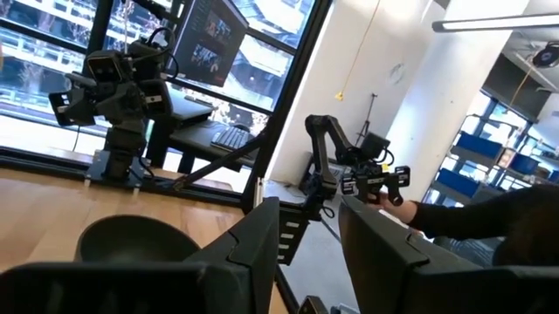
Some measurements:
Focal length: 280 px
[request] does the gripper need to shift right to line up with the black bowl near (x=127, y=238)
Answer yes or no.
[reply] no
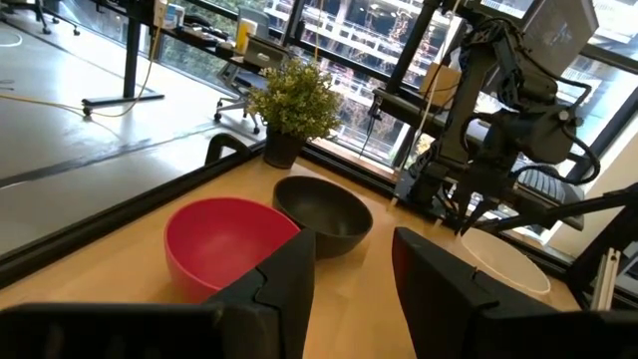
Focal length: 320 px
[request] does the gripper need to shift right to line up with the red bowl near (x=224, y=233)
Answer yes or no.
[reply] no
